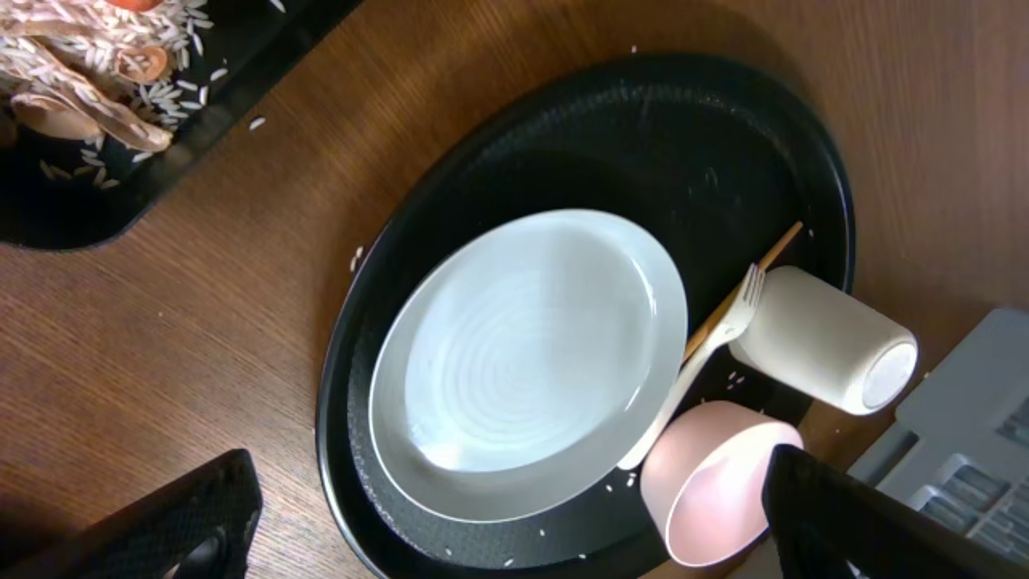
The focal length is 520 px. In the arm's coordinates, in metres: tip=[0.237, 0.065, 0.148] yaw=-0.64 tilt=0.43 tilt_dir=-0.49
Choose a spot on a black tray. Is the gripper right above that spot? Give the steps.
Black tray: pixel (666, 139)
Going straight down, the gripper lands at: (373, 250)
Gap right in the picture ≈ 0.158 m
Gap up in the picture ≈ 0.036 m
Picture right, in the arm's axes = (cos(yaw), sin(yaw)) = (cos(-0.64), sin(-0.64)) = (0.802, -0.597)
Picture up, in the arm's axes = (-sin(yaw), cos(yaw)) = (0.597, 0.802)
Move = gap right · picture right + gap up · picture up = 0.158 · (0.802, -0.597) + 0.036 · (0.597, 0.802) = (0.148, -0.065) m
Goal = tip + move = (0.237, 0.065) + (0.148, -0.065) = (0.385, 0.000) m
Length of the move = √(0.148² + (-0.065)²) = 0.162 m
Lined up (within 0.02 m)? 0.162 ≥ 0.02, so no
